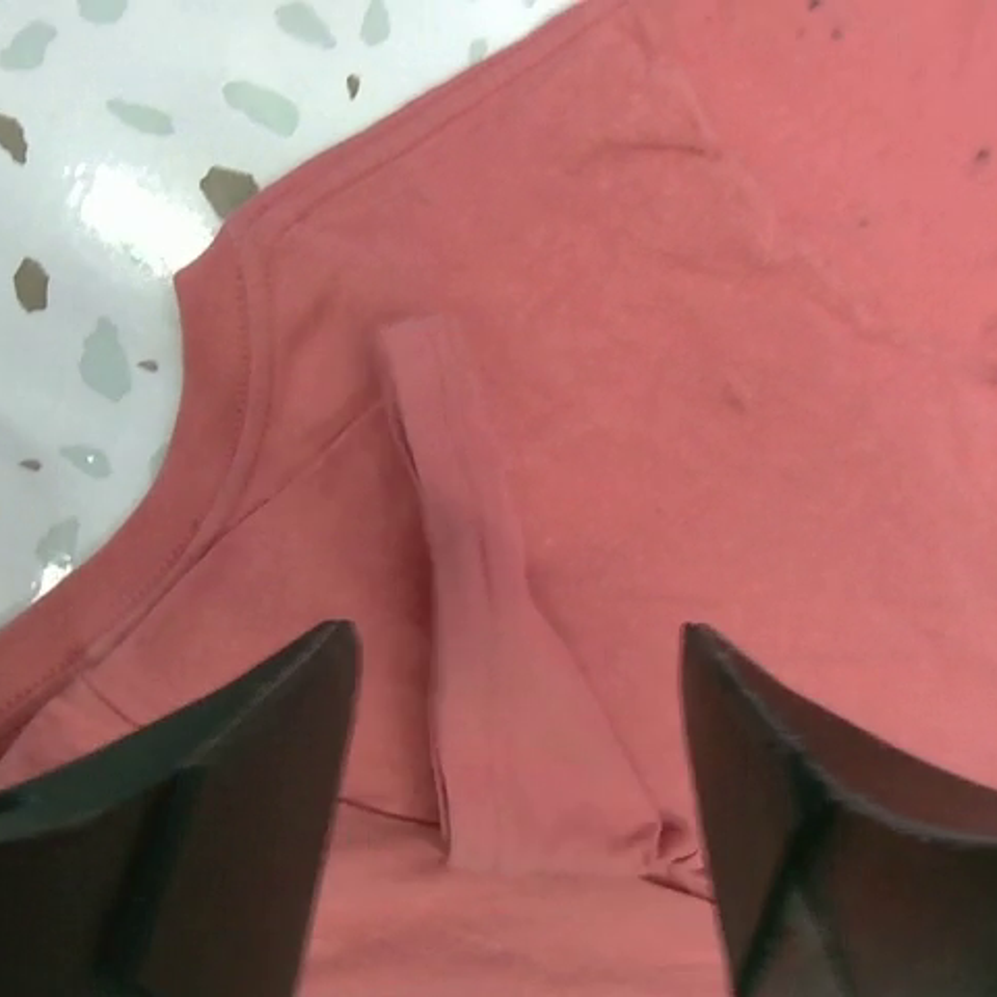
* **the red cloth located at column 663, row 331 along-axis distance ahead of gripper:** 5.8 inches
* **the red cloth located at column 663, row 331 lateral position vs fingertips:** right 1.8 inches
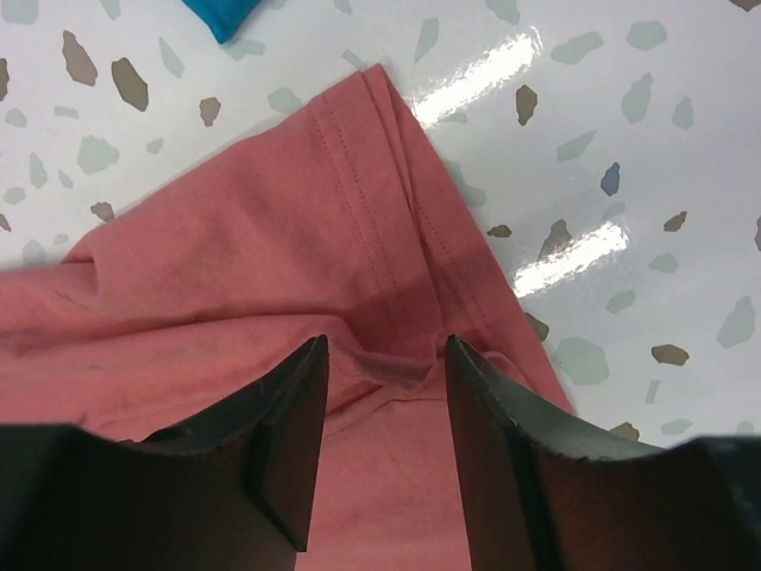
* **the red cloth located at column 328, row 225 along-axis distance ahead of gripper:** 2.1 inches
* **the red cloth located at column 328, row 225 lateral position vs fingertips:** left 0.9 inches
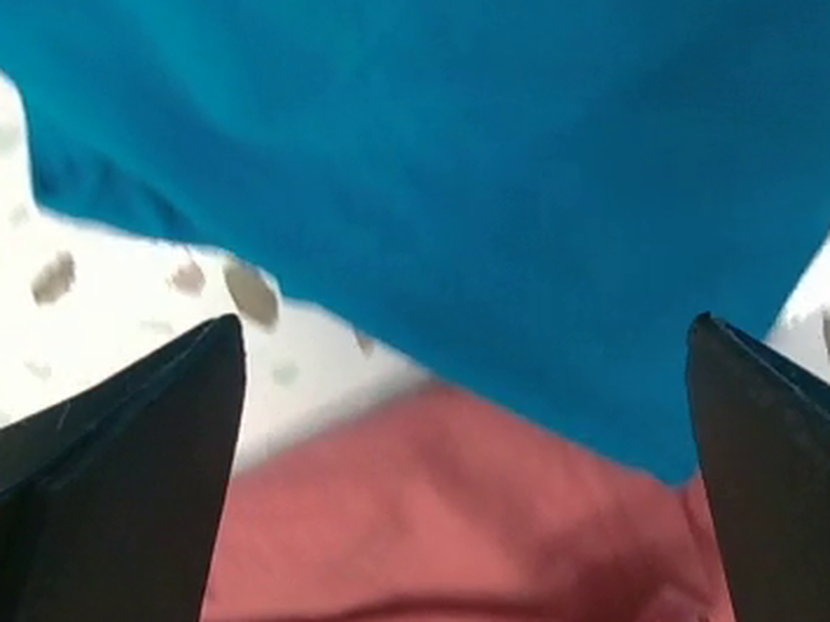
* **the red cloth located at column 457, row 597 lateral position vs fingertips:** left 0.1 inches
